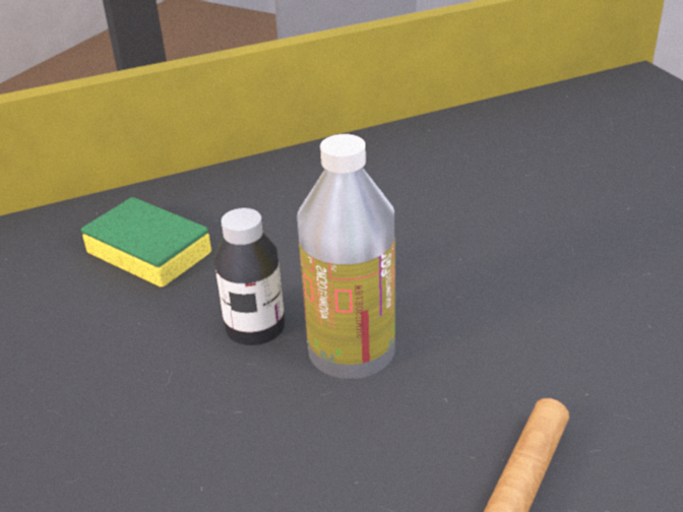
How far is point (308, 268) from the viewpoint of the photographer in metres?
0.617

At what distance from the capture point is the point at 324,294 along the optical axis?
2.028ft

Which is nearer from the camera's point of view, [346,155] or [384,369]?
[346,155]

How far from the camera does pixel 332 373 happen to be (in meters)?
0.663

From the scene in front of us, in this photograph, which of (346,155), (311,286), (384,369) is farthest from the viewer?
(384,369)

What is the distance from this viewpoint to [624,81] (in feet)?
3.490

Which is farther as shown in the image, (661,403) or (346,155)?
(661,403)

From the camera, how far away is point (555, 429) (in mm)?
584

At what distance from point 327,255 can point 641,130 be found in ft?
1.721

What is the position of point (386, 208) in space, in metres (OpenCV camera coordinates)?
(0.032, -0.033, 0.603)

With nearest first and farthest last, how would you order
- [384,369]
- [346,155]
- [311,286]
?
[346,155] < [311,286] < [384,369]

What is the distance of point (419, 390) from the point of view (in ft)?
2.130

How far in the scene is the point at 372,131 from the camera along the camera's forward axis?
0.984 metres

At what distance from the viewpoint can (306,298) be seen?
0.641 meters

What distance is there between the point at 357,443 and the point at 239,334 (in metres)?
0.144

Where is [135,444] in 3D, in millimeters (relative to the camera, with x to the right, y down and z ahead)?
(-148, 135, 618)

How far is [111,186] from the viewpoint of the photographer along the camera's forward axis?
2.959 ft

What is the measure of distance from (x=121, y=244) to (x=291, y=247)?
0.154 m

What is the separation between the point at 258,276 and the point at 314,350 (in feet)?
0.236

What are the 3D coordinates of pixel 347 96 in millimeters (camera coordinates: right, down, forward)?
(6, -179, 959)

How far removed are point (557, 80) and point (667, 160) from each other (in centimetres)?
21.5
